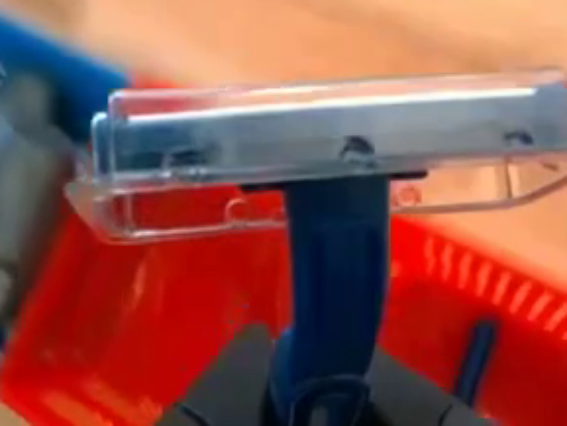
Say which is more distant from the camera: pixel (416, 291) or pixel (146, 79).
pixel (146, 79)
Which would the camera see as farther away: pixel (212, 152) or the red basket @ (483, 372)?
red basket @ (483, 372)
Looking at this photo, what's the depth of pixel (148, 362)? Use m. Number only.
0.304
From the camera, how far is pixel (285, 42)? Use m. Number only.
0.312
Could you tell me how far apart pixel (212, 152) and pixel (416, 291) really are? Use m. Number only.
0.216
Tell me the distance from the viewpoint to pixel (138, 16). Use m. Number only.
0.343
